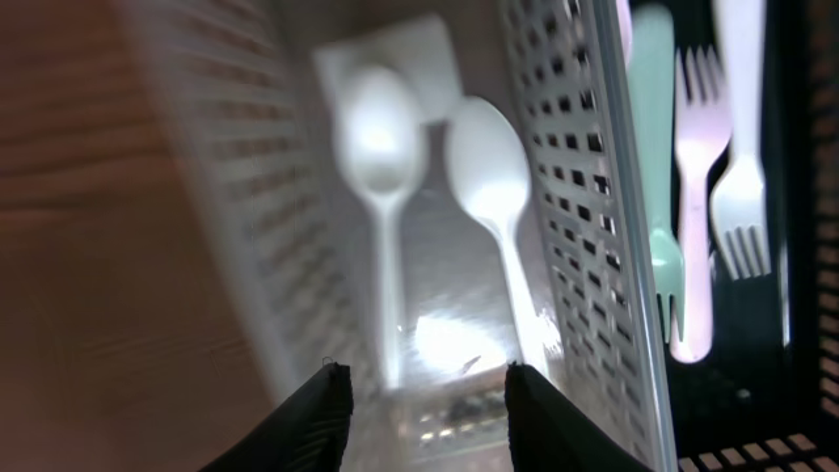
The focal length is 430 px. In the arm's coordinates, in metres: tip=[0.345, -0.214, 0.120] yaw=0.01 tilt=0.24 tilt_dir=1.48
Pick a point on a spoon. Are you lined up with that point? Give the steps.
Spoon: pixel (380, 131)
Where the gripper would land: (415, 247)
Error right in the image ≈ -0.016 m
Error up in the image ≈ 0.058 m
Image right, in the arm's axes = (cos(yaw), sin(yaw)) = (cos(0.01), sin(0.01)) = (1.000, 0.010)
Image up, in the arm's axes = (-sin(yaw), cos(yaw)) = (-0.010, 1.000)
Move = error right · image right + error up · image up = -0.016 · (1.000, 0.010) + 0.058 · (-0.010, 1.000) = (-0.017, 0.058) m
New position = tip + move = (0.345, -0.214) + (-0.017, 0.058) = (0.328, -0.156) m
Length of the move = √((-0.017)² + 0.058²) = 0.060 m
Lined up (within 0.02 m)? 0.060 ≥ 0.02, so no
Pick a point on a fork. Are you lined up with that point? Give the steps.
Fork: pixel (703, 116)
Where the gripper would land: (415, 247)
Error right in the image ≈ 0.138 m
Error up in the image ≈ 0.068 m
Image right, in the arm's axes = (cos(yaw), sin(yaw)) = (cos(0.01), sin(0.01)) = (1.000, 0.010)
Image up, in the arm's axes = (-sin(yaw), cos(yaw)) = (-0.010, 1.000)
Move = error right · image right + error up · image up = 0.138 · (1.000, 0.010) + 0.068 · (-0.010, 1.000) = (0.137, 0.069) m
New position = tip + move = (0.345, -0.214) + (0.137, 0.069) = (0.482, -0.145) m
Length of the move = √(0.137² + 0.069²) = 0.153 m
Lined up (within 0.02 m)? 0.153 ≥ 0.02, so no
